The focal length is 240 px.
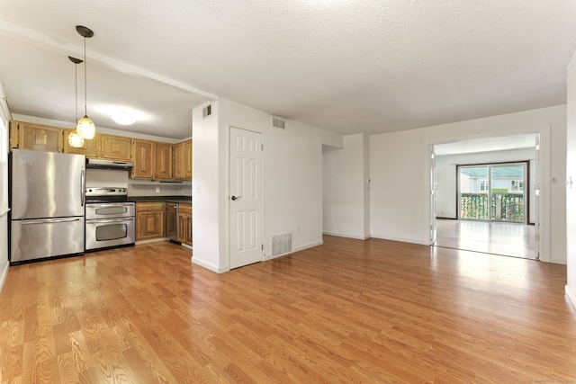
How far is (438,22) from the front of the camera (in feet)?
6.39

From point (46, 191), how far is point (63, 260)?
3.89 feet

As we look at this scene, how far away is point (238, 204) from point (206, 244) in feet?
2.53

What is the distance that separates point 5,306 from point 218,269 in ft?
6.87

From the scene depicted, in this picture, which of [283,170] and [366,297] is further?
[283,170]

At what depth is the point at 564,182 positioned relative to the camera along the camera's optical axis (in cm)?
391

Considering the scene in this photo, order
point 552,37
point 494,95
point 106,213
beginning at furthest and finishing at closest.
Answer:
point 106,213
point 494,95
point 552,37

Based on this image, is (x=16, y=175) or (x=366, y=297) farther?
(x=16, y=175)

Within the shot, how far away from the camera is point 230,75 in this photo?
284 cm

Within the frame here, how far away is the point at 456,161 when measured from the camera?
9398 mm

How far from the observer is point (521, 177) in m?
8.43

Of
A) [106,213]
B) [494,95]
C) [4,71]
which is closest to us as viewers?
[4,71]

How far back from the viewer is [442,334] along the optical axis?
78.4 inches

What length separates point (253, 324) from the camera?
2.16 metres

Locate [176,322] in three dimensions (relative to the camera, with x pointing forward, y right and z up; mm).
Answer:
(2174, -988, -1160)

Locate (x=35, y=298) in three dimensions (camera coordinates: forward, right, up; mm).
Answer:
(2629, -2714, -1142)

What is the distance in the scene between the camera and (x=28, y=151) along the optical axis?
3.88m

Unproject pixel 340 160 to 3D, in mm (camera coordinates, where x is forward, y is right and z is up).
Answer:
(6164, 1327, 794)

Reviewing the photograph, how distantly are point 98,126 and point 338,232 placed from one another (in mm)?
5818

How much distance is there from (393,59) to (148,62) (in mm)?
2544

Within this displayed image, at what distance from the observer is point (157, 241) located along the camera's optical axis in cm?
554

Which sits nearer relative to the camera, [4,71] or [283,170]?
[4,71]

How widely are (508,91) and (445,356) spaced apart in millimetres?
3520
